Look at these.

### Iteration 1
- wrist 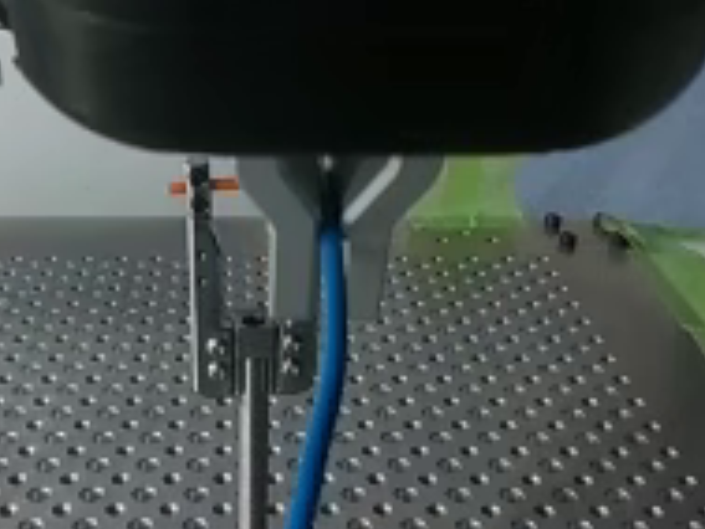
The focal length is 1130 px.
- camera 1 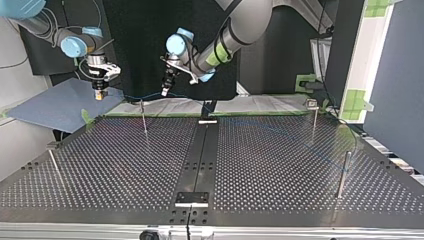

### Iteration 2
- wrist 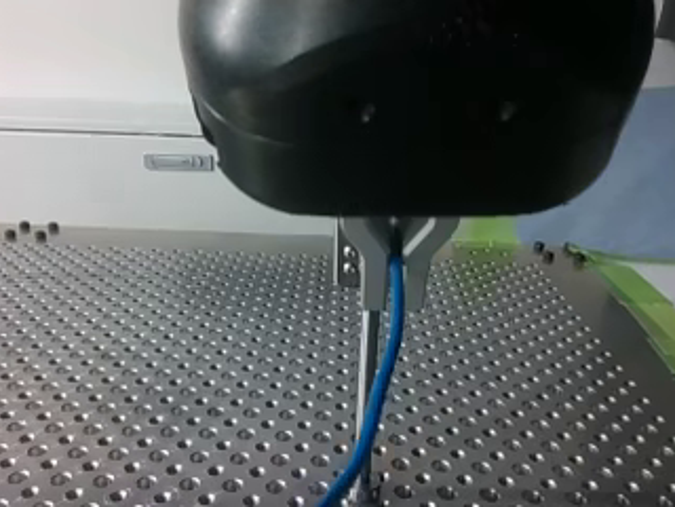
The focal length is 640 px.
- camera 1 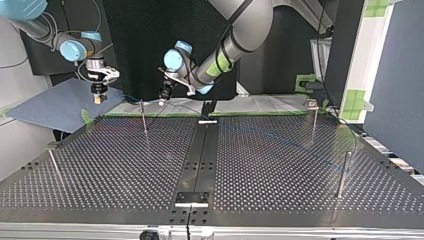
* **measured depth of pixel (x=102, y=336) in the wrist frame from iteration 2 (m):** 0.44
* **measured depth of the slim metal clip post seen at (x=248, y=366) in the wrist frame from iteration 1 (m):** 0.29
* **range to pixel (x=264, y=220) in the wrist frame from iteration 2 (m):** 1.13
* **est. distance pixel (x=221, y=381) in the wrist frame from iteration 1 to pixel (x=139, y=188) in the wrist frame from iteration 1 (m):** 0.89
